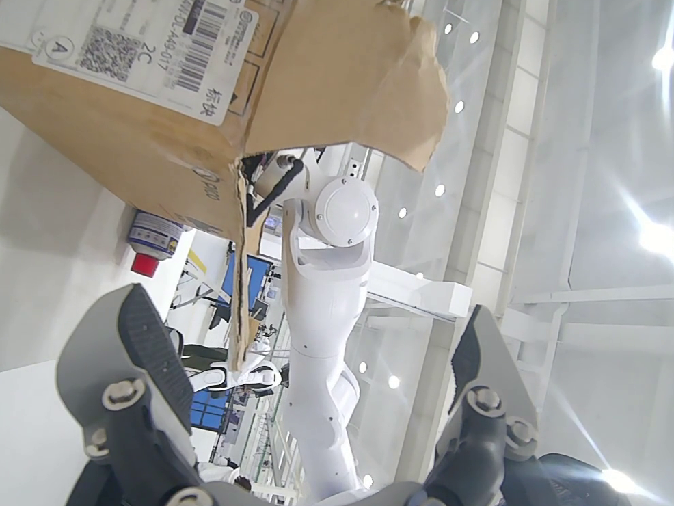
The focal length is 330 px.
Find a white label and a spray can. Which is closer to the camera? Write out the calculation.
White label: pixel (167, 36), depth ≈ 17.0 cm
Spray can: pixel (155, 236), depth ≈ 45.2 cm
Compare the depths: 17.0 < 45.2
Closer to the camera: white label
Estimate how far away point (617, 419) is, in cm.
364.6
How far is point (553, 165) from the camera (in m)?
4.97
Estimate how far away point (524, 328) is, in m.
5.07
